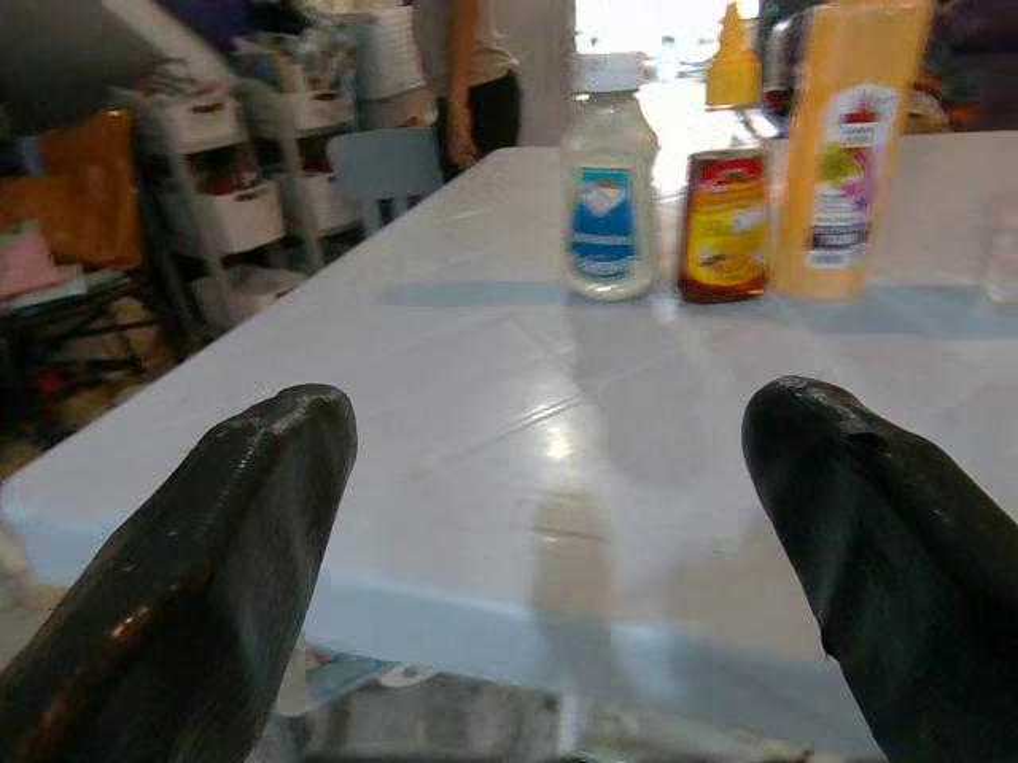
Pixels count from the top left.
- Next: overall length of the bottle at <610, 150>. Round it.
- 14 centimetres
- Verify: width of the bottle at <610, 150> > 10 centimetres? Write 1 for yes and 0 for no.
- 0
